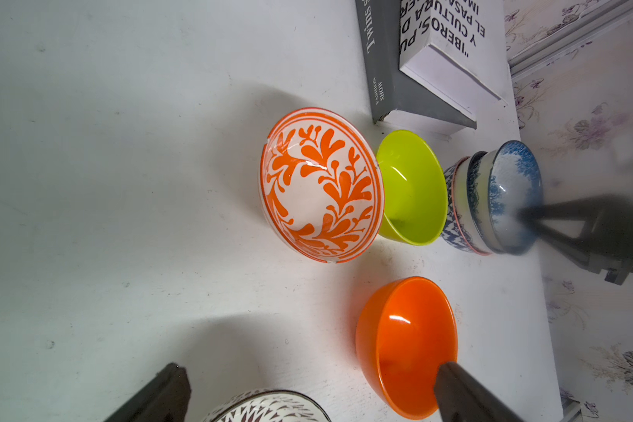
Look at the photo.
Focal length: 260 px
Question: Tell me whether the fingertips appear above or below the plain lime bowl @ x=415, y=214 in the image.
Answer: below

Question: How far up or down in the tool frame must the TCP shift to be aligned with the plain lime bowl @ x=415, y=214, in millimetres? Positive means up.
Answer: -35

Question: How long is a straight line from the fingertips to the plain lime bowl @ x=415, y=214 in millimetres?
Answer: 247

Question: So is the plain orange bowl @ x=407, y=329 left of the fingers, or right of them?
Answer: right

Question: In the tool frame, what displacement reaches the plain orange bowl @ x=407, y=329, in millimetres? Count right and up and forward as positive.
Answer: +99, -127, +139

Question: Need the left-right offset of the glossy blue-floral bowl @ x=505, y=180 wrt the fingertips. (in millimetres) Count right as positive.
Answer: +240

